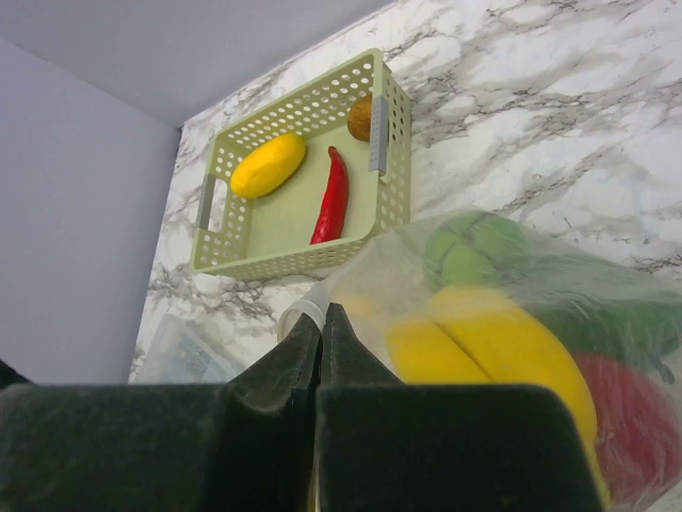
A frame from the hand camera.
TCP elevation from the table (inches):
9.9
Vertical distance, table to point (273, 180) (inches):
1.3
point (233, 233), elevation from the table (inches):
1.2
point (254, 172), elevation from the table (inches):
2.2
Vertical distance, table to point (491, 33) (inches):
0.0
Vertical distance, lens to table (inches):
14.2
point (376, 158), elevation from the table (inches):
3.3
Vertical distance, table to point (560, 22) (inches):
0.0
